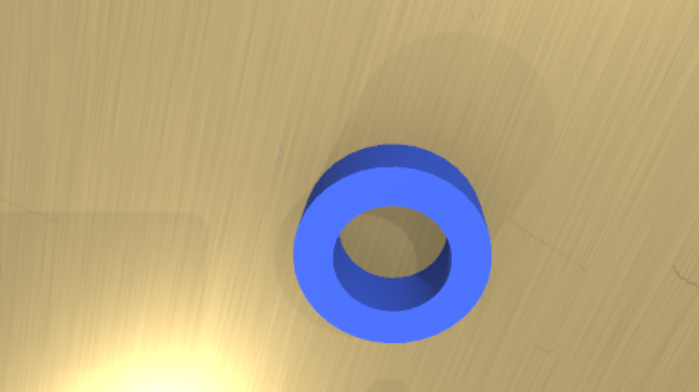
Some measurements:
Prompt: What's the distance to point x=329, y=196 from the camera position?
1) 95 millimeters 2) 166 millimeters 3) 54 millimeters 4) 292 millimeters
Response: 2

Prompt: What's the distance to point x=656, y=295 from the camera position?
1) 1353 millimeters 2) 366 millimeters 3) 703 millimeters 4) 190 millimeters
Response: 4

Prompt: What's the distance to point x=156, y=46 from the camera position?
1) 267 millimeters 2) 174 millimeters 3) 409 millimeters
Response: 2

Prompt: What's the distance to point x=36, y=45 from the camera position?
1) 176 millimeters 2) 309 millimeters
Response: 1

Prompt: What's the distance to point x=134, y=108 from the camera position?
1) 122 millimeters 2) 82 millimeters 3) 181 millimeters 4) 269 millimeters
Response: 3

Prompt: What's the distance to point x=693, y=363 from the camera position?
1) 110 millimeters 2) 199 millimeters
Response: 2

